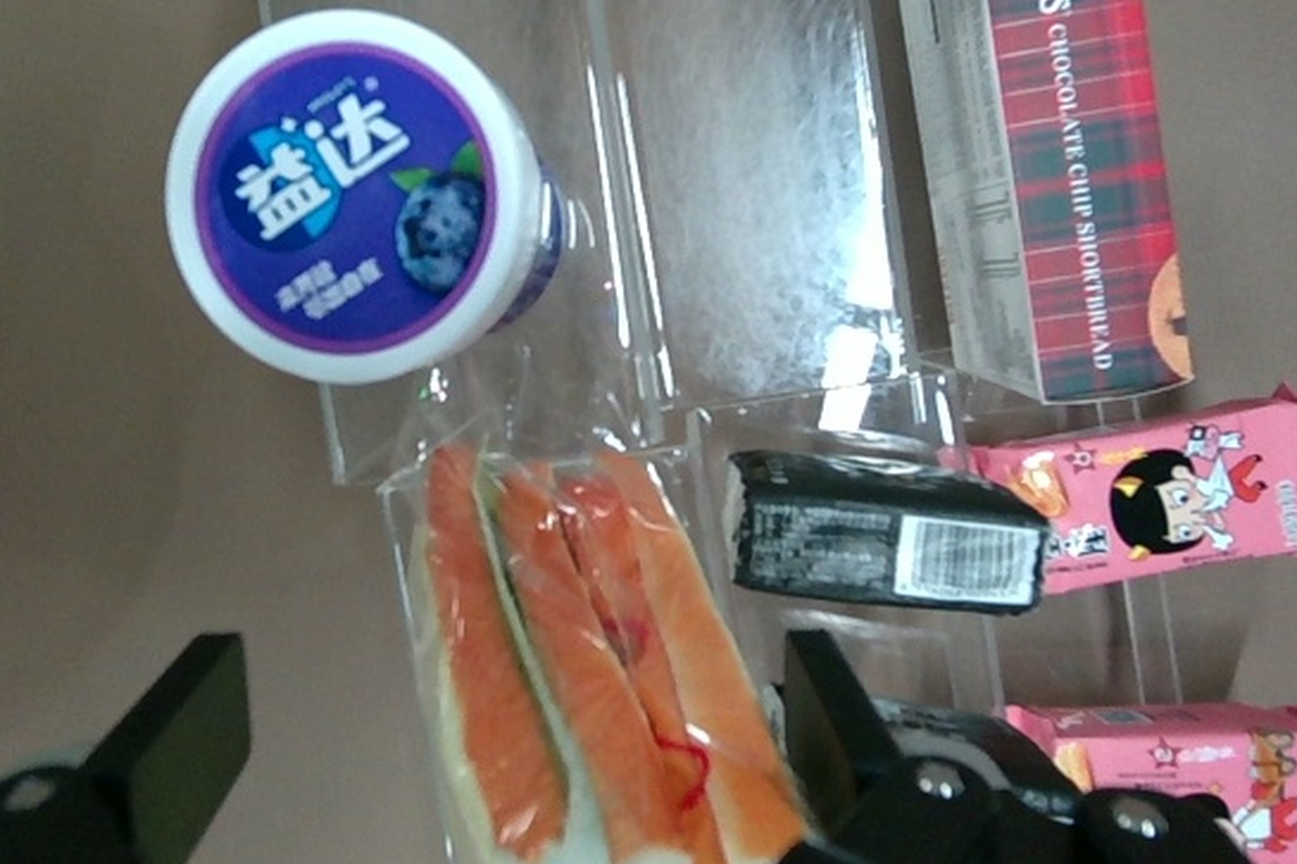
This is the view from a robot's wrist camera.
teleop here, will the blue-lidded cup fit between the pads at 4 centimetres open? No
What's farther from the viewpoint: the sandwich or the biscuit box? The biscuit box
